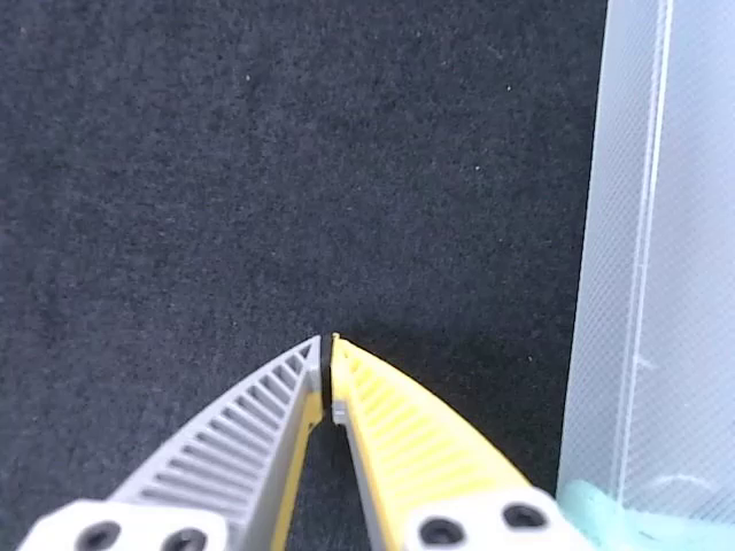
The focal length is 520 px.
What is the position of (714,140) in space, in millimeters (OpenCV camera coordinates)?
(96, -34, 139)

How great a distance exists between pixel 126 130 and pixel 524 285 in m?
0.11

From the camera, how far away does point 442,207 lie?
13.7 centimetres

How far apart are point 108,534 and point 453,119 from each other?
0.12 m

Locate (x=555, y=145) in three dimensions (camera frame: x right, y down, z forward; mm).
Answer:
(53, -33, 139)

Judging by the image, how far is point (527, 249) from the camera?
13.7 centimetres

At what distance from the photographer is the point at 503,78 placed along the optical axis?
5.50 inches

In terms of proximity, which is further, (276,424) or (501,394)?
(501,394)

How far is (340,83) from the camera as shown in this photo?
0.452 ft

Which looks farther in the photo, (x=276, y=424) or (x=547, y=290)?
(x=547, y=290)

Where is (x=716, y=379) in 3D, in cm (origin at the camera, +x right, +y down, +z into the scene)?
(9.2, 2.8, 13.3)

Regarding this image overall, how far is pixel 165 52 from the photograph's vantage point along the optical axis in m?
0.14

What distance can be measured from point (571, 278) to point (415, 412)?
0.214 feet

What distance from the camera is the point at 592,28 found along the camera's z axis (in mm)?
142

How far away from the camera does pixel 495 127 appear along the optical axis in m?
0.14

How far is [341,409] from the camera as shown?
0.11 m

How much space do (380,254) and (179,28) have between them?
79mm

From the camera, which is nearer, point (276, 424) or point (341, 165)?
point (276, 424)

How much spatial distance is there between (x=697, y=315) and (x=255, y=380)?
0.11 m

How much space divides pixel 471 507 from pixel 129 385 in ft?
0.30

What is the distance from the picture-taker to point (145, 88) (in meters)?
0.14
